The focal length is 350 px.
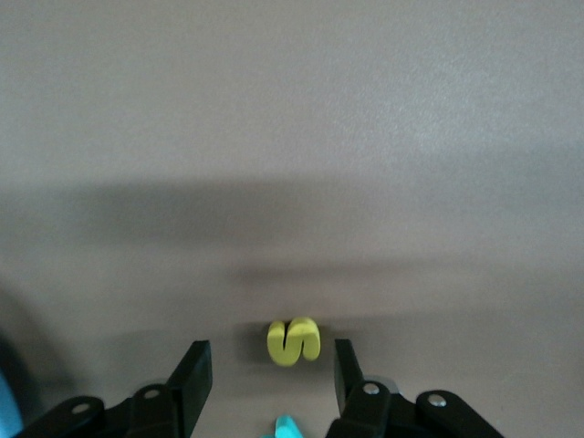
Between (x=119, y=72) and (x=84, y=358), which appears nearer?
(x=119, y=72)

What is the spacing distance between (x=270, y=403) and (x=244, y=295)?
5.9 cm

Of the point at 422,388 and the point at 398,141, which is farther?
the point at 422,388

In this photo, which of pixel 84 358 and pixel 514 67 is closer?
pixel 514 67

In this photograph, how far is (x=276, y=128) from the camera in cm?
15.3

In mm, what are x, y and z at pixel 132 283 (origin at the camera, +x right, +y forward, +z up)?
(-77, 167, -29)

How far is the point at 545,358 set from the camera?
0.170 meters

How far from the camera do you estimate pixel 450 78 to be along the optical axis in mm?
149

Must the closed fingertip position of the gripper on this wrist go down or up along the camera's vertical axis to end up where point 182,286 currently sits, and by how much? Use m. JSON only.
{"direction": "up", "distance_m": 0.032}

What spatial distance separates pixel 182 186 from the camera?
15.9 centimetres

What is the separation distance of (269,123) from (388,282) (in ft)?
0.295

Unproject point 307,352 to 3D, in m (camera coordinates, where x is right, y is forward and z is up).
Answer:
(0.006, 0.165, -0.061)

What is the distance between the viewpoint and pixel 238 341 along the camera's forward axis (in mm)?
171

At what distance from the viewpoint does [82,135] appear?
15.5cm

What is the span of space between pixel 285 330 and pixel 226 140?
0.092 m

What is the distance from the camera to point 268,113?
6.00 inches

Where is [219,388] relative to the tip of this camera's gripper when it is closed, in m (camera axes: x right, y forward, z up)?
(-0.027, 0.012, -0.020)

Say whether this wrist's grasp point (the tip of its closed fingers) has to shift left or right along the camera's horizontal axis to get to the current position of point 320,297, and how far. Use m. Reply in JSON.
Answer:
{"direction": "right", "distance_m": 0.023}

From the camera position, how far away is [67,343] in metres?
0.172

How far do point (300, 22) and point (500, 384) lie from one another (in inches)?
7.58

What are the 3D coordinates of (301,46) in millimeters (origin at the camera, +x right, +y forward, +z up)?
(3, 147, 74)

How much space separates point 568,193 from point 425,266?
0.231 ft

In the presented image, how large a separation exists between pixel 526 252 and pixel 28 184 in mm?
229

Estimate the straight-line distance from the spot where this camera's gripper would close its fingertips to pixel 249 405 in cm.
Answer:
3.5

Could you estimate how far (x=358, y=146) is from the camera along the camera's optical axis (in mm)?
154
